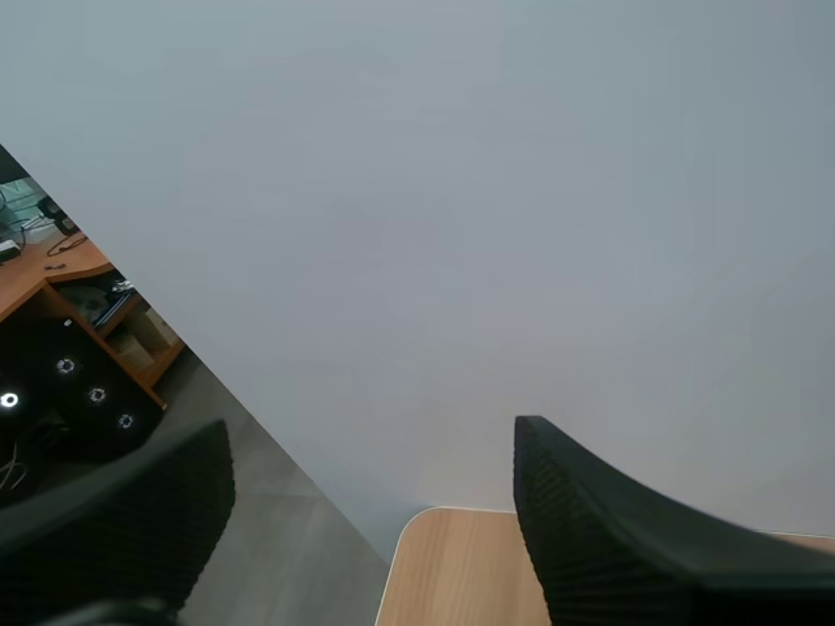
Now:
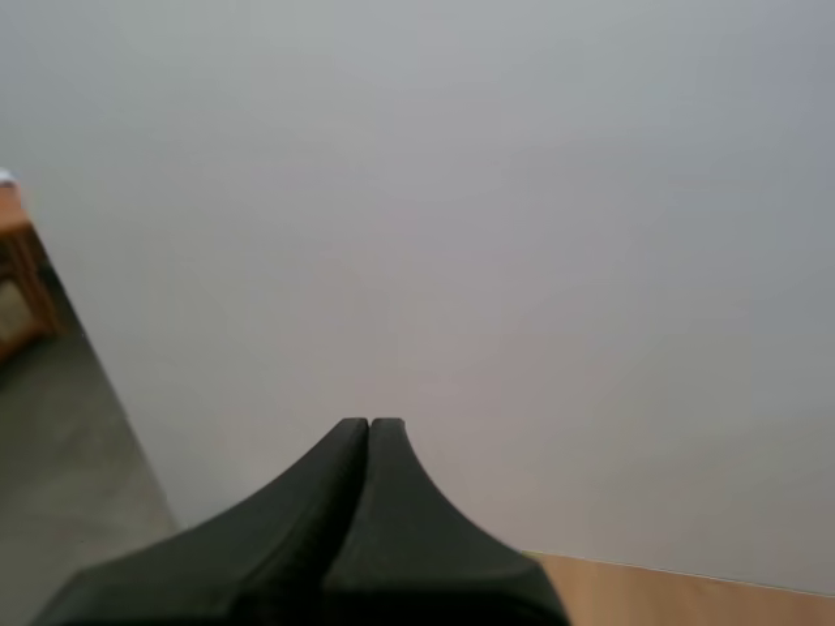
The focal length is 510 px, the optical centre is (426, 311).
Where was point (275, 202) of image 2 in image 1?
[364, 195]
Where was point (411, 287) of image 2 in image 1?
[564, 265]
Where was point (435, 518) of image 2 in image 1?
on the gripper
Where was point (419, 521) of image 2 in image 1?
on the gripper
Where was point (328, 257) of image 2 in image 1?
[445, 249]
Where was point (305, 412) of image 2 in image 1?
[454, 422]
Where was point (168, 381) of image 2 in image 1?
[300, 407]
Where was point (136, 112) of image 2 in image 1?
[174, 126]
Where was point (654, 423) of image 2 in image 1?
out of view
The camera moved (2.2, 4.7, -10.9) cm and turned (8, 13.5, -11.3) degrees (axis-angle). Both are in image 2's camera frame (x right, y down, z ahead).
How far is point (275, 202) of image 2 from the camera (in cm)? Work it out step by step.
Match in image 1: (364, 195)
Lens distortion: small
With the camera's turn undone = (364, 195) rotated by (-8, -13.5, 11.3) degrees = (258, 242)
Shift in y = 242 − 202 = 40 px
Pixels from centre = 242 − 311 = -69 px
Depth = (focal length × move down − pixels from centre × move ahead) / shift = (510 × 4.7 − (-69) × (-10.9)) / 40 = (2397 − 752.1) / 40 = 1644.9 / 40 = 41.1 cm
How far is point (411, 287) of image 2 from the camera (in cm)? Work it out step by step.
Match in image 1: (564, 265)
Lens distortion: small
With the camera's turn undone = (564, 265) rotated by (-8, -13.5, 11.3) degrees = (440, 352)
Shift in y = 352 − 287 = 65 px
Pixels from centre = 352 − 311 = 41 px
Depth = (focal length × move down − pixels from centre × move ahead) / shift = (510 × 4.7 − 41 × (-10.9)) / 65 = (2397 − (-446.9)) / 65 = 2843.9 / 65 = 43.8 cm
